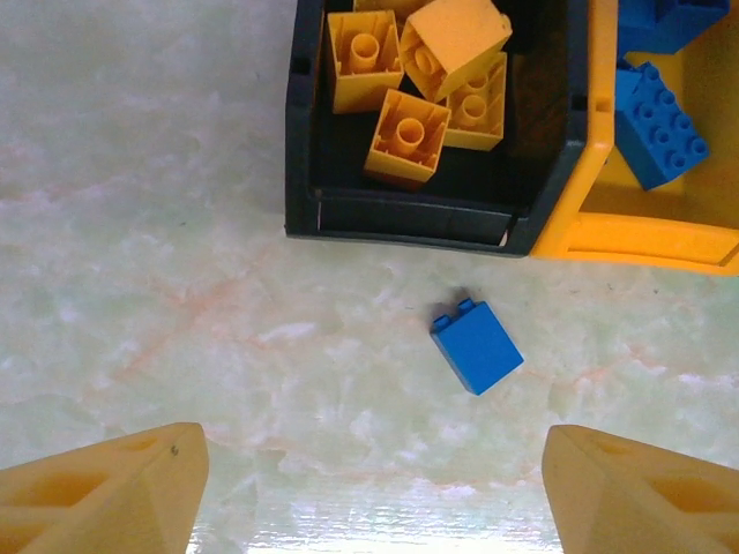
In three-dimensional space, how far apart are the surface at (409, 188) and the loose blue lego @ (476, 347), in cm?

9.0

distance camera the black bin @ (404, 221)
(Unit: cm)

21.1

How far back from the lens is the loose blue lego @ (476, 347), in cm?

23.4

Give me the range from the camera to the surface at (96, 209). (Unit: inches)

9.1

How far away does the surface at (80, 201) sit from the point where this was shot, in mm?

229

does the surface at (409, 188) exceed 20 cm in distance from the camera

yes

